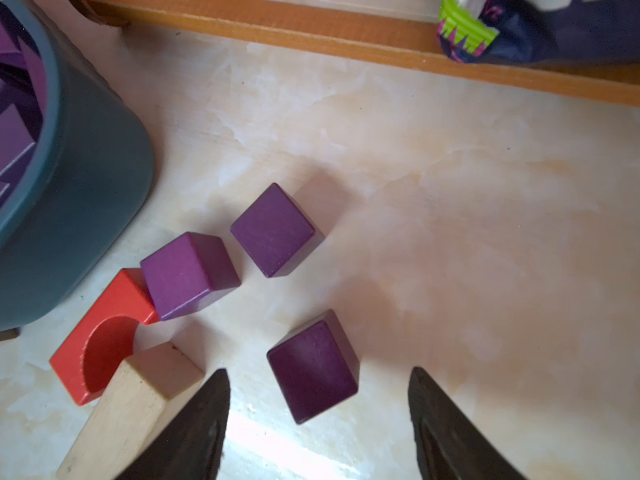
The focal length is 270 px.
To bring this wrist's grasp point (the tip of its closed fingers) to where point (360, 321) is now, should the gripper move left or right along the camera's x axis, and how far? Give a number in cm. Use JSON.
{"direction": "right", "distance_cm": 2.1}

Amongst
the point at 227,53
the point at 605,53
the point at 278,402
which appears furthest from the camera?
the point at 227,53

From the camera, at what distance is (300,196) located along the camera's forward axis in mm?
147

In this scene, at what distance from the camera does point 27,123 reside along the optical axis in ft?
0.465

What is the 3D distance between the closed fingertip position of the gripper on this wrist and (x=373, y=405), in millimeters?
52

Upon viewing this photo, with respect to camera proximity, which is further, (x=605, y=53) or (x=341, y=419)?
(x=341, y=419)

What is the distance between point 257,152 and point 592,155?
16.7 centimetres

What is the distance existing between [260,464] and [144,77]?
0.728 feet

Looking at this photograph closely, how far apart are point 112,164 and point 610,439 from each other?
0.248 meters

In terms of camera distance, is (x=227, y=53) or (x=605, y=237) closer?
(x=605, y=237)

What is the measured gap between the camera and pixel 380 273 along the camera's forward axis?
138 mm

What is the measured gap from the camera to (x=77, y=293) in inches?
6.39

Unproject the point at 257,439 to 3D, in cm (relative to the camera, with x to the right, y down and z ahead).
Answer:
(-3.2, 9.4, 13.9)

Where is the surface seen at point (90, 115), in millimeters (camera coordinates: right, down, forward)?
(-98, -50, 112)

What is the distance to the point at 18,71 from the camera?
156 mm

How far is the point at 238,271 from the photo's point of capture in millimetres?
149

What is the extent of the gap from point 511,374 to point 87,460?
0.194 metres

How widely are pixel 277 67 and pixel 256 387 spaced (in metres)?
0.168

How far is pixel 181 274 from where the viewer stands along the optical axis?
122mm

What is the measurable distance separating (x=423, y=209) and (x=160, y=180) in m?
0.153

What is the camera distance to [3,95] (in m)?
0.148

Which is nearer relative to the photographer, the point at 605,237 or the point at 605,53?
the point at 605,53

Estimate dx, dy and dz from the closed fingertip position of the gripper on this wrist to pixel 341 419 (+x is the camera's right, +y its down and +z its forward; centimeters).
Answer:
(1.1, 3.4, 3.8)

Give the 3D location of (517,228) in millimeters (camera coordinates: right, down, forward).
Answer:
(95, -5, 130)

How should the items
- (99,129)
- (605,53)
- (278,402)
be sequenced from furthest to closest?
1. (278,402)
2. (99,129)
3. (605,53)

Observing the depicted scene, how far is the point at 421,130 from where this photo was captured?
0.463ft

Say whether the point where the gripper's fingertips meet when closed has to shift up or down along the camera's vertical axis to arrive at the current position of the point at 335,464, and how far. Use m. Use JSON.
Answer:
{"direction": "down", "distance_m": 0.053}
